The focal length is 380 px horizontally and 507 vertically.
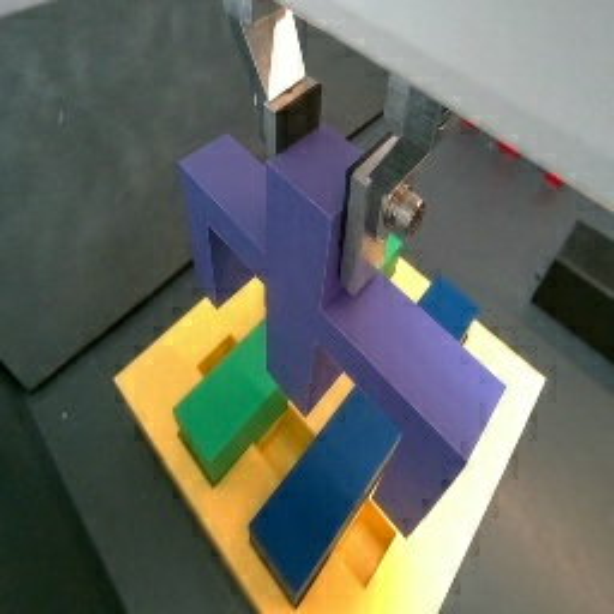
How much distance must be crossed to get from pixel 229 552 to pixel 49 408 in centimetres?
20.2

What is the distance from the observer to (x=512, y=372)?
0.940ft

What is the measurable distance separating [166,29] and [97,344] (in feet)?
0.79

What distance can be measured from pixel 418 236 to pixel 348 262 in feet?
1.09

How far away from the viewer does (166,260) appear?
14.82 inches

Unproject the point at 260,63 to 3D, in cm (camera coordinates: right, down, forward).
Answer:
(-1.3, -6.1, 12.3)

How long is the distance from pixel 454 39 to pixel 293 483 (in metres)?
0.19

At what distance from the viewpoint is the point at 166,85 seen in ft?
1.23

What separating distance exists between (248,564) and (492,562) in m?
0.18

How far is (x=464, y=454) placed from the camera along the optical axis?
0.12 metres

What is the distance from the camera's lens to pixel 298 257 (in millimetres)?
139

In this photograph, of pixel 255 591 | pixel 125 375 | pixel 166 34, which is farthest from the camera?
pixel 166 34

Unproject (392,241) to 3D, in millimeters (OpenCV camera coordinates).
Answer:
(76, -43, 311)

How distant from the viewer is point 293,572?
0.19m

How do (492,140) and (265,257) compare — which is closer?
(265,257)

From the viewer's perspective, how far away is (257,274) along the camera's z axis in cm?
16.8

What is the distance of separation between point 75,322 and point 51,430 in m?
0.07

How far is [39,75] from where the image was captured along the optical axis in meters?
0.32

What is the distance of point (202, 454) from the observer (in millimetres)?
221

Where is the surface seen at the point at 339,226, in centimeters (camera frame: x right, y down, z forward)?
(1.3, -2.0, 12.3)

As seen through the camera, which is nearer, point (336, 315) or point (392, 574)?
point (336, 315)

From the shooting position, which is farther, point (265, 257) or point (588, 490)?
point (588, 490)

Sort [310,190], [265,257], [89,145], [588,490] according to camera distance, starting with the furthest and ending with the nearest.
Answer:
[89,145] → [588,490] → [265,257] → [310,190]
